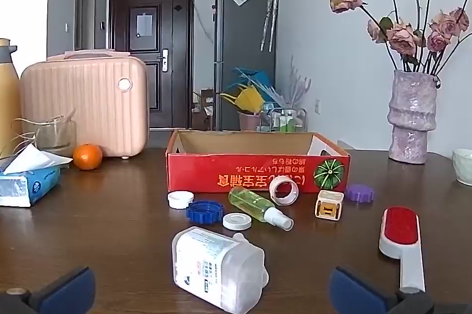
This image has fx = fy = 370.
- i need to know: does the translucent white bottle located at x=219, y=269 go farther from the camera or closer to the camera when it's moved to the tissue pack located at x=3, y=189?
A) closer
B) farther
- B
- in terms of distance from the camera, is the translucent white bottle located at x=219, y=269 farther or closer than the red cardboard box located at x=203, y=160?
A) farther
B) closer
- B
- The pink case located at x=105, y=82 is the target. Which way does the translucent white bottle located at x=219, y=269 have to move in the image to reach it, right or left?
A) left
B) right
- A
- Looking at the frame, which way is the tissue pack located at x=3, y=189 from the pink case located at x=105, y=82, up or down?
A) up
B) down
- B
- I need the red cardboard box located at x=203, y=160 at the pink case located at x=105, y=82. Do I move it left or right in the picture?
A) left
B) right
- A
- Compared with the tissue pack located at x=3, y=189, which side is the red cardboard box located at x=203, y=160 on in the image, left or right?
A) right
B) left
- A
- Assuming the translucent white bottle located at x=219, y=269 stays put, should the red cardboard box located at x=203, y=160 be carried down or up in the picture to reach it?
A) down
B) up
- A
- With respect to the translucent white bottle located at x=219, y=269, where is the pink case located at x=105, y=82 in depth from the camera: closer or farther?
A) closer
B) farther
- B
